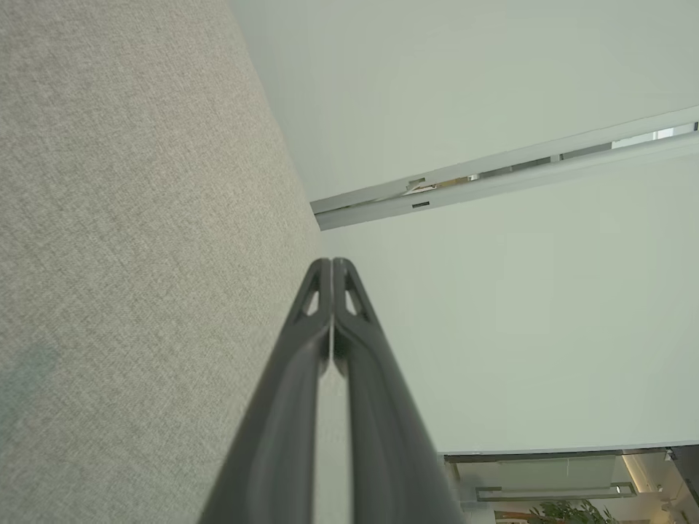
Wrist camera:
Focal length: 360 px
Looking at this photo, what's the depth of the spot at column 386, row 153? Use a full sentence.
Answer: The camera sees the spot at column 386, row 153 at a depth of 68.9 cm.
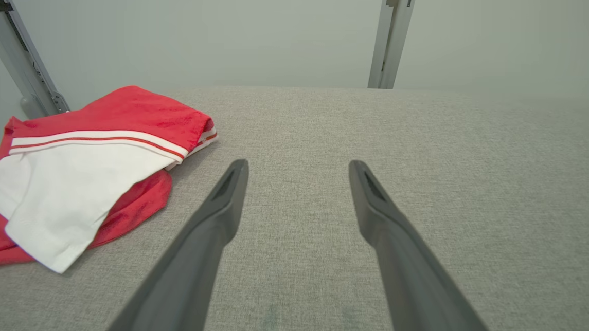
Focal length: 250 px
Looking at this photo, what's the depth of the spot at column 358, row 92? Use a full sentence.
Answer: The camera sees the spot at column 358, row 92 at a depth of 41.3 cm.
